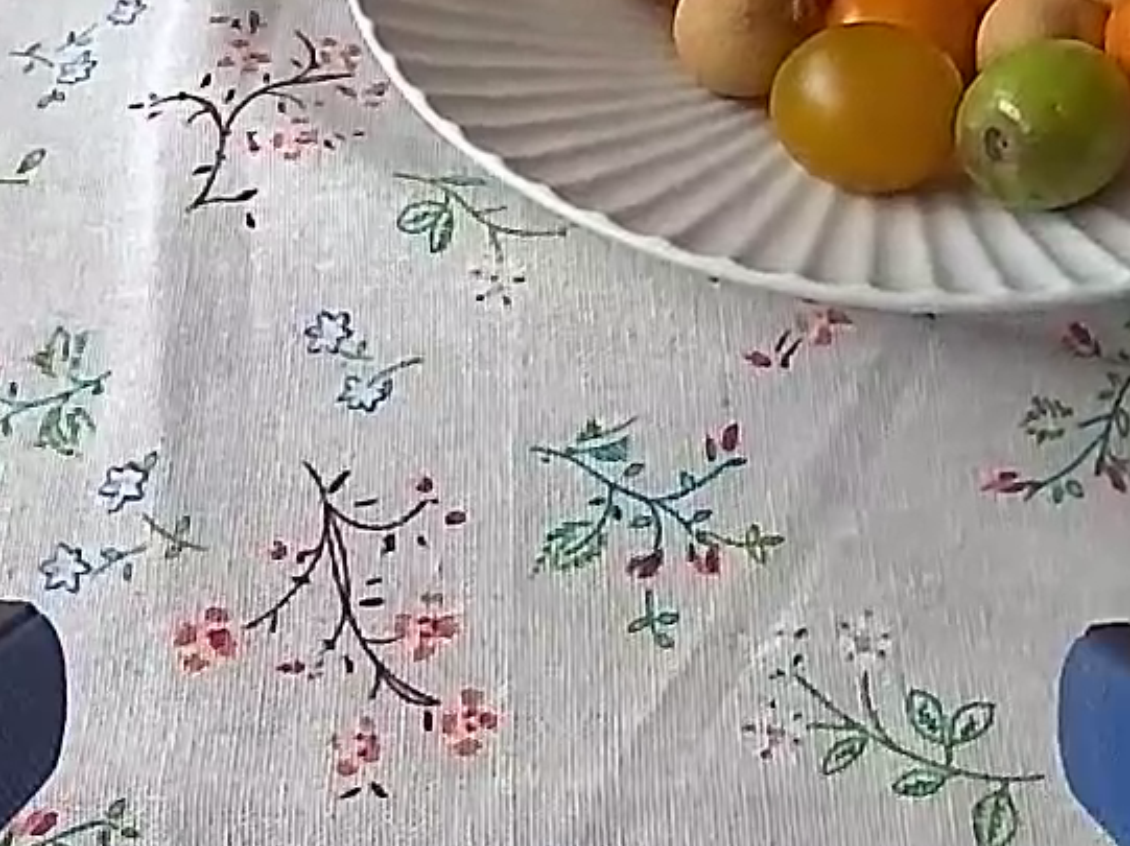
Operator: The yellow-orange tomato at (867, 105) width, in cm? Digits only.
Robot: 3.0
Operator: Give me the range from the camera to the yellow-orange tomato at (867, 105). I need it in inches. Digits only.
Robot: 9.5
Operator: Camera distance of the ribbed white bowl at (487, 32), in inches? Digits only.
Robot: 10.8
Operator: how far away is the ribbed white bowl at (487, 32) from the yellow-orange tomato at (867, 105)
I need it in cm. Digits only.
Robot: 7.1
